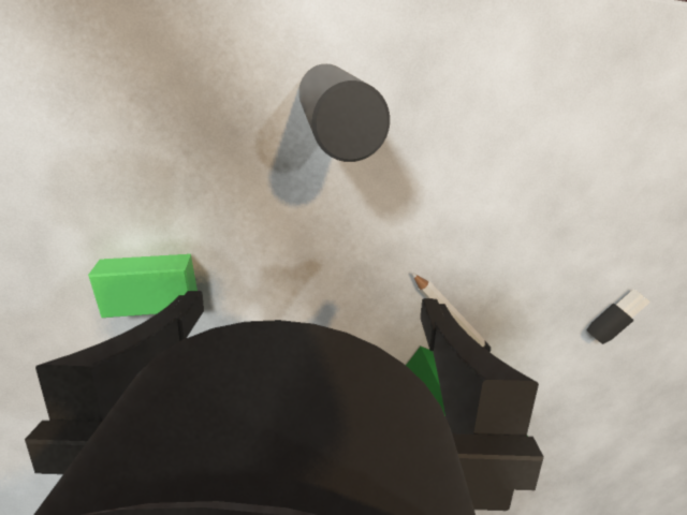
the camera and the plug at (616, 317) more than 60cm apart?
Nope.
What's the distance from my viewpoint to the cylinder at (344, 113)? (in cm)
I'd say 13.9cm.
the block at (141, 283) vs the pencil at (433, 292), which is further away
The pencil lies farther out.
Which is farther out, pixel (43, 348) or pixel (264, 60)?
Pixel (43, 348) is more distant.
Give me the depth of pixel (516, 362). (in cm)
Maybe 31.1cm.
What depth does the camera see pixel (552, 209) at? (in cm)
About 25.7cm from the camera.
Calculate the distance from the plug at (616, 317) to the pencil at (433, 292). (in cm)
Best guess: 13.1cm.
